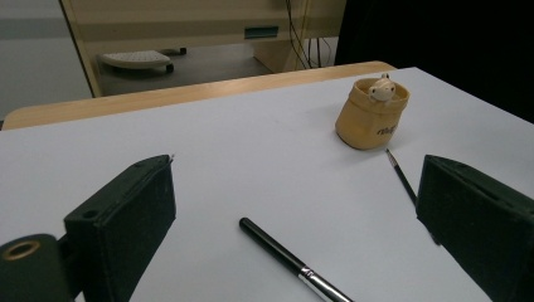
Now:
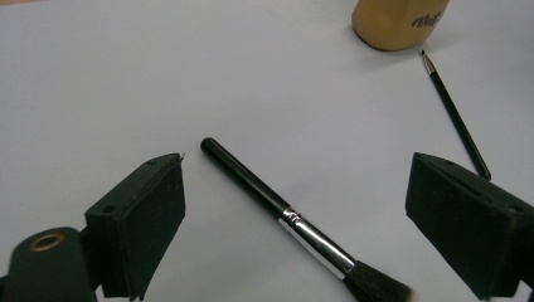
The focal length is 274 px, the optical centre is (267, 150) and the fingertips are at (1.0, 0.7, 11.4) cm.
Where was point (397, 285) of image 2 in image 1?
out of view
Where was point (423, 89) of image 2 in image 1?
[389, 178]
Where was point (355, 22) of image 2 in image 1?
[338, 128]
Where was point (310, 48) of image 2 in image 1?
[307, 148]
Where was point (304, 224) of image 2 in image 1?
[317, 277]
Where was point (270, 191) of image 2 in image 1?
[291, 255]
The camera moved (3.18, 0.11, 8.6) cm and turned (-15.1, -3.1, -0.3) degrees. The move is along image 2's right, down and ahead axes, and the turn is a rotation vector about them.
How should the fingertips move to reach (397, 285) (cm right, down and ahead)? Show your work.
Same point in image 1: out of view, so can't triangulate
Estimated depth ≈ 13.3 cm
Right of the camera = (x - centre x) · depth / focal length = (397 - 267) · 13.3 / 274 = 6.3 cm
Down from the camera = (y - centre y) · depth / focal length = (285 - 150) · 13.3 / 274 = 6.6 cm
From the fingertips = (right, down, depth) - fingertips = (6.3, 6.6, 13.3) - (1.0, 0.7, 11.4) = (5.3, 5.9, 1.9) cm
Is that point where the fingertips would close? no
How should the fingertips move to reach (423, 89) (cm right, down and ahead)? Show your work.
Same point in image 1: (389, 178)
Lens distortion: small
Without the rotation = (389, 178) rotated by (15.1, 3.1, 0.3) degrees = (408, 106)
Shift in y = 106 - 89 = 17 px
Pixels from centre = 106 - 150 = -44 px
Depth = (focal length · move down - pixels from centre · move ahead) / shift = (274 · 0.11 - (-44) · 8.6) / 17 = (30.14 - (-378.4)) / 17 = 408.54 / 17 = 24.0 cm
Right of the camera = (x - centre x) · depth / focal length = (423 - 267) · 24.0 / 274 = 13.7 cm
Down from the camera = (y - centre y) · depth / focal length = (89 - 150) · 24.0 / 274 = -5.3 cm
From the fingertips = (right, down, depth) - fingertips = (13.7, -5.3, 24.0) - (1.0, 0.7, 11.4) = (12.7, -6.0, 12.6) cm
Is that point where the fingertips would close? no
